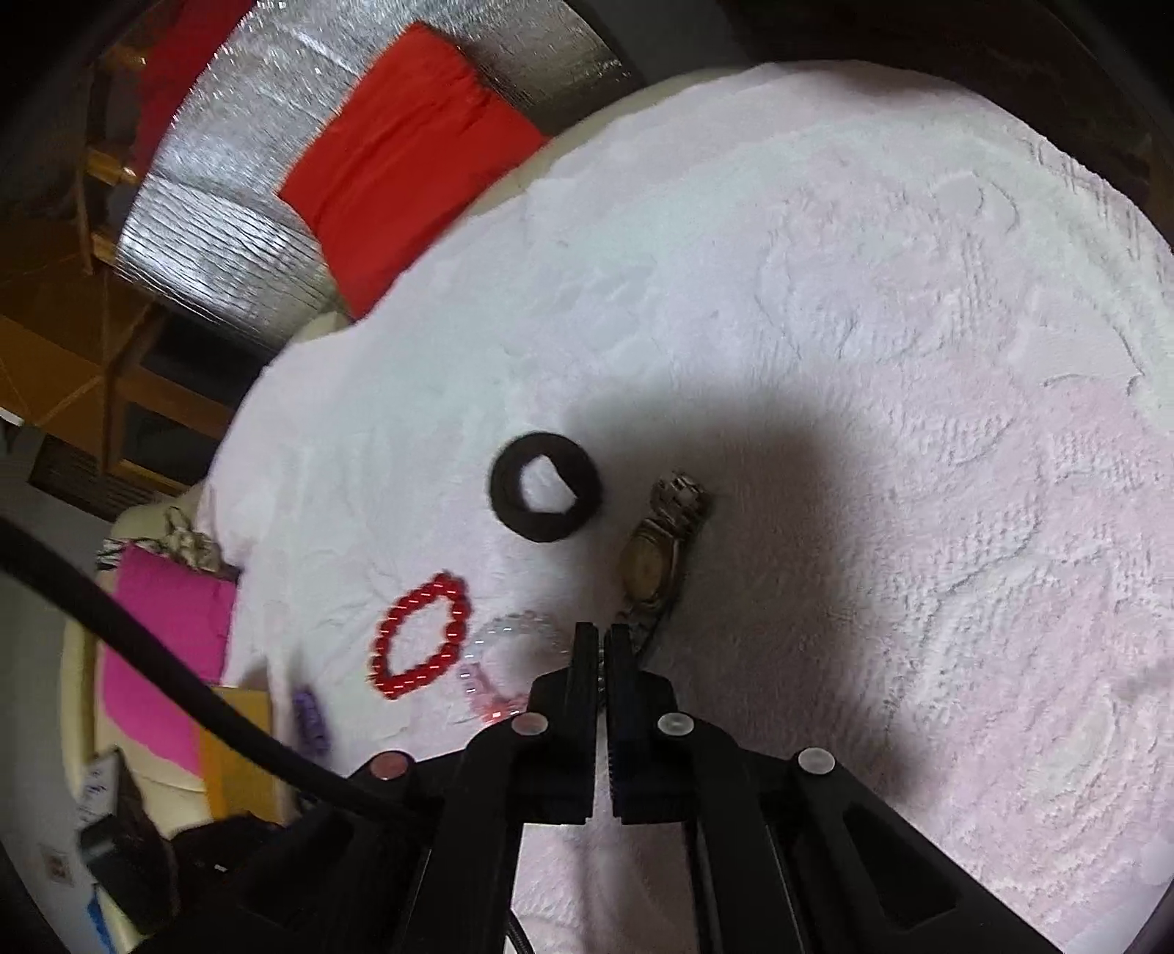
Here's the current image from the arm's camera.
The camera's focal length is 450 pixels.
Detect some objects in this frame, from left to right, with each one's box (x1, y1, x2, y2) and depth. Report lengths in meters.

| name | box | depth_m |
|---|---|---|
| purple hair tie | [292, 688, 330, 759] | 0.241 |
| red bead bracelet | [368, 572, 471, 699] | 0.189 |
| black hair tie | [489, 432, 602, 542] | 0.166 |
| metal wristwatch | [616, 473, 710, 660] | 0.137 |

